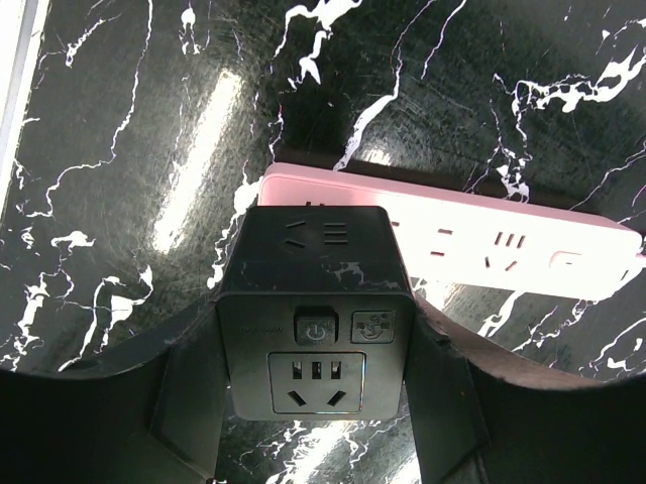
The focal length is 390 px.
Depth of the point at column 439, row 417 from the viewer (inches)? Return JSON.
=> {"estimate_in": 3.8}
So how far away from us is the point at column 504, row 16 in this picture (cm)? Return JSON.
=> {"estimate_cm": 17.8}
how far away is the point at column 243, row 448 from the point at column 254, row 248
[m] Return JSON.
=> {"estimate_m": 0.229}
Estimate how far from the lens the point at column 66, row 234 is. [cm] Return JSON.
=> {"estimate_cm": 21.3}
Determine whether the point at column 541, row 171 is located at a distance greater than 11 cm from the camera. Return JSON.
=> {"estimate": true}
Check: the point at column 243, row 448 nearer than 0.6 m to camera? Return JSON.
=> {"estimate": true}
